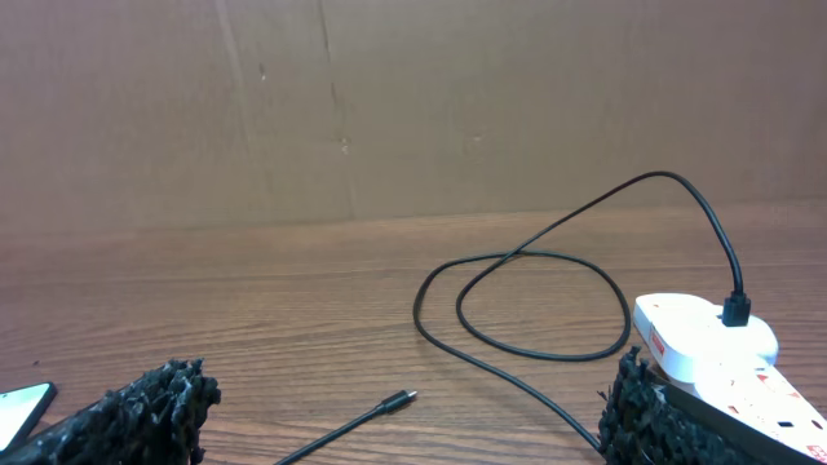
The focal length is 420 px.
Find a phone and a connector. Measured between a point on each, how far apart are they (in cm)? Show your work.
Phone: pixel (23, 402), depth ≈ 35.3 cm
Connector: pixel (737, 304), depth ≈ 28.0 cm
Gap in the image plane ≈ 55.7 cm
Depth gap = 35.3 - 28.0 = 7.3 cm
Distance = sqrt(gap in the image plane^2 + depth gap^2) = sqrt(55.7^2 + 7.3^2) = 56.2 cm
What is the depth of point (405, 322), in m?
0.417
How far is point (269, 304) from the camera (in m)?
0.468
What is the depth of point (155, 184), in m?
0.675
